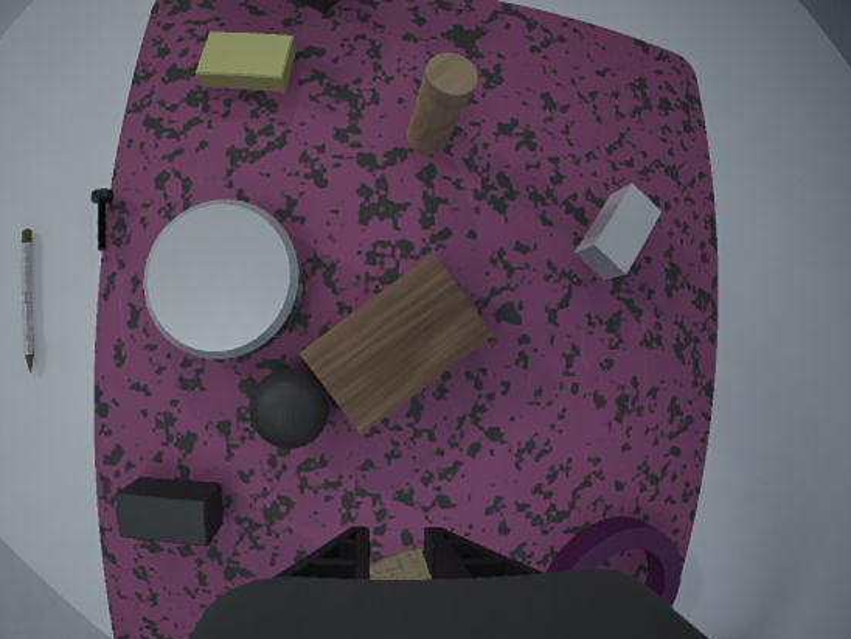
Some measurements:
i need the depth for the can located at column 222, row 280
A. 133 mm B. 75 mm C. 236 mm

C

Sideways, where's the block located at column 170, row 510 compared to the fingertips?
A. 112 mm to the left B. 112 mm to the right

A

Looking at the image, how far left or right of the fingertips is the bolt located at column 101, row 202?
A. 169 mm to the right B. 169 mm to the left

B

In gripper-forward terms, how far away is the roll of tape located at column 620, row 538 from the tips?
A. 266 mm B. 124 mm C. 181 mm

B

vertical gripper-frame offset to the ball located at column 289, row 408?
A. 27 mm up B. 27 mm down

A

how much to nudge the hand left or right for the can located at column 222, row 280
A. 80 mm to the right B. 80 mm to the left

B

